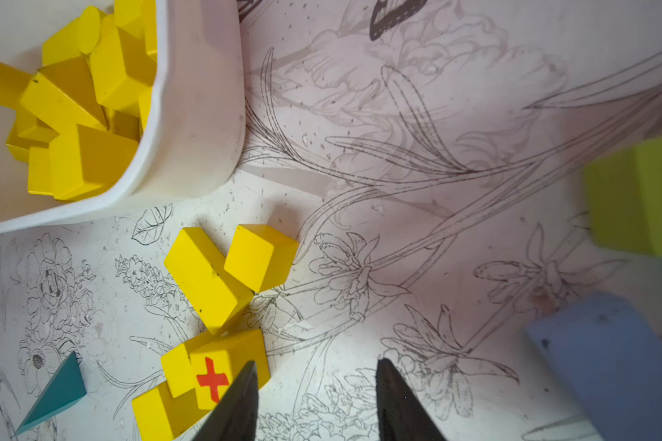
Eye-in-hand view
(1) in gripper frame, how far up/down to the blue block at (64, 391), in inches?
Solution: Down: 5.5 in.
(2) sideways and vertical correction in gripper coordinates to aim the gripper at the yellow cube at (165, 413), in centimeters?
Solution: Left: 8.8 cm, down: 7.0 cm.
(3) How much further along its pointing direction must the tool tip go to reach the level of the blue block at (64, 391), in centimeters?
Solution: 8.4 cm.
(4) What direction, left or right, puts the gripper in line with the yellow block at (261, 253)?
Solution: Left.
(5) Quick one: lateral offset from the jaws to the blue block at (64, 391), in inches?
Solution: Left: 8.9 in.
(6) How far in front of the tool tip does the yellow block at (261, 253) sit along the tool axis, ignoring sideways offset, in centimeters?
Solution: 4.8 cm.
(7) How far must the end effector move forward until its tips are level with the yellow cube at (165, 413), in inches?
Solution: 1.1 in.
